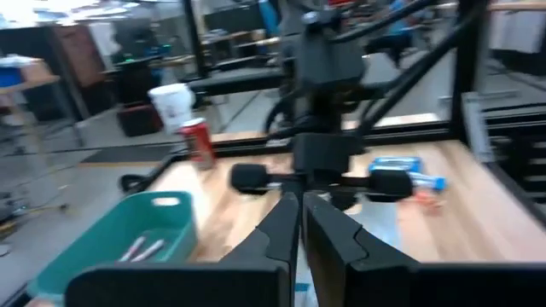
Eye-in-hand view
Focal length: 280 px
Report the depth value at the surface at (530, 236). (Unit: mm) 356
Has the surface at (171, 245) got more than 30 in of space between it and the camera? no
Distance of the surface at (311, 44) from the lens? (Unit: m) 0.243
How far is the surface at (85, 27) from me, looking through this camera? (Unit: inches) 174.3
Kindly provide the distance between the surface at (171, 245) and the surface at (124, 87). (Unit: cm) 408.3
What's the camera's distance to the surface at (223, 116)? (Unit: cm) 391.5
